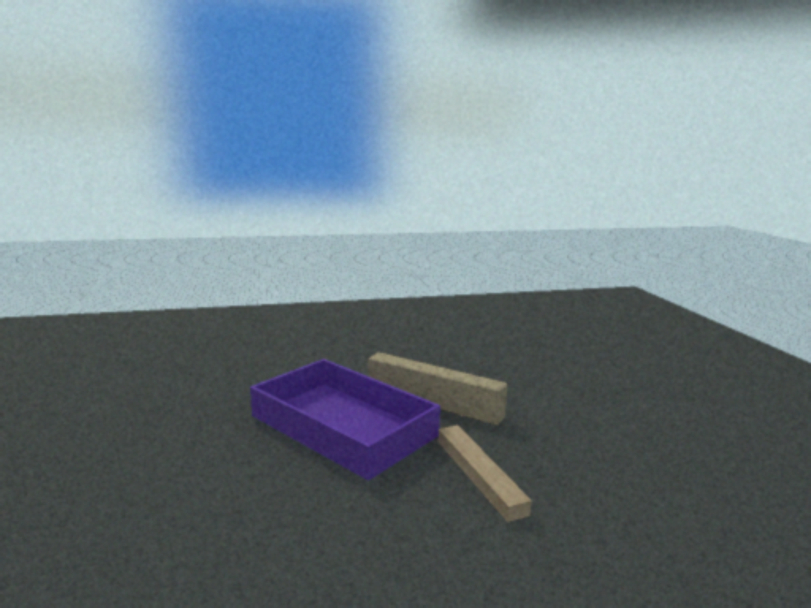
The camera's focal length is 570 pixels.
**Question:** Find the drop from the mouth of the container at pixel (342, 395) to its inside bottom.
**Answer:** 1.9 cm

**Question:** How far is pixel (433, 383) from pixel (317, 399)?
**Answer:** 8.0 cm

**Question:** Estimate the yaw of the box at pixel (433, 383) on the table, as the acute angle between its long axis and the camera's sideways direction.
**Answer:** 29°

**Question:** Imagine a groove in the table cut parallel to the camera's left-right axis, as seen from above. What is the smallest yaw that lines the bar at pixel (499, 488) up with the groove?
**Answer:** 68°

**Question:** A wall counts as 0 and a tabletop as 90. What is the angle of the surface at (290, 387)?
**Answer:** 1°

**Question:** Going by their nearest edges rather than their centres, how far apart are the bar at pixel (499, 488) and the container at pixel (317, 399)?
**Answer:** 0.4 cm

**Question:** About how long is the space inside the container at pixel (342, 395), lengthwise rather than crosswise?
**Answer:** 10.1 cm

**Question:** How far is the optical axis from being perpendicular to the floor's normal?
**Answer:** 17°

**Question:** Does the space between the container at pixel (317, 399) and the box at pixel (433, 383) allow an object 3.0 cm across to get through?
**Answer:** nope

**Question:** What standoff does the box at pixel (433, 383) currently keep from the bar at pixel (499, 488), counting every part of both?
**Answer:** 2.7 cm

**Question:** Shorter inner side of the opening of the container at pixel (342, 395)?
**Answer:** 5.8 cm

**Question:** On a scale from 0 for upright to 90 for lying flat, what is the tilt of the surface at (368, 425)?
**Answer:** 90°

